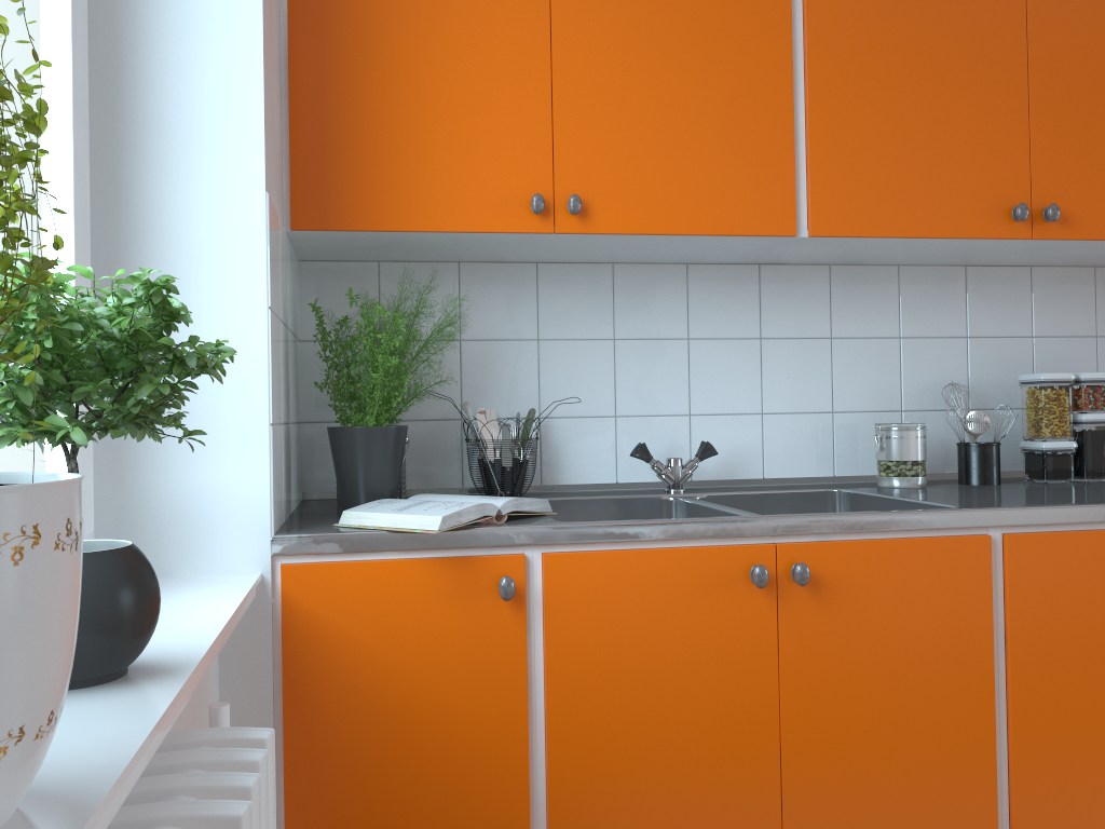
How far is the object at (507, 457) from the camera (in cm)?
218.2
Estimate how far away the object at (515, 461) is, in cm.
217.1
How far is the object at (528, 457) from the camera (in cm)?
217.0
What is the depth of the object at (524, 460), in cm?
214.9
